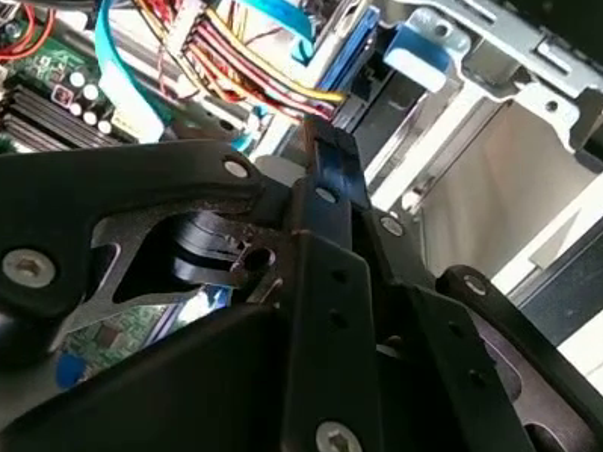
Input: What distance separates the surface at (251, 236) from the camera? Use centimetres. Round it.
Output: Looks like 12 centimetres.
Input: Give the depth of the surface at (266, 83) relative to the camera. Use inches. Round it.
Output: About 6 inches.
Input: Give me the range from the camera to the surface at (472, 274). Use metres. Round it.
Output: Roughly 0.13 metres.
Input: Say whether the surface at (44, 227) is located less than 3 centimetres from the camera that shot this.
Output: no
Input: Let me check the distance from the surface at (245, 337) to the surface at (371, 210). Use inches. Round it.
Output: approx 2 inches
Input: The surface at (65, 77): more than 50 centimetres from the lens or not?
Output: no
